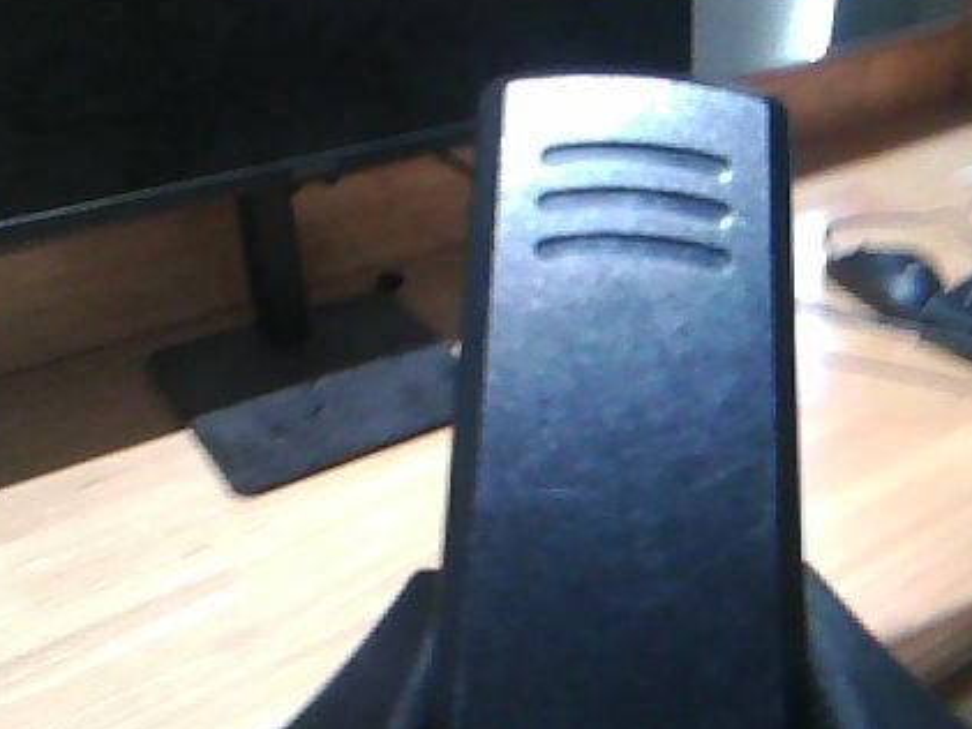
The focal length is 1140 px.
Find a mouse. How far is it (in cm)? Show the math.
Pixel: (894, 282)
Opposite edges: (865, 303), (901, 252)
Apparent size = √((901 − 865)² + (303 − 252)²) = 62 px
True size ≈ 4.4 cm
Depth = focal length × true size ÷ apparent size = 1140 × 4.4 ÷ 62 = 80.9 cm
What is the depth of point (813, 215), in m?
0.949
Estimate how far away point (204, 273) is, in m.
0.790
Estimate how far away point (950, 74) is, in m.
1.204
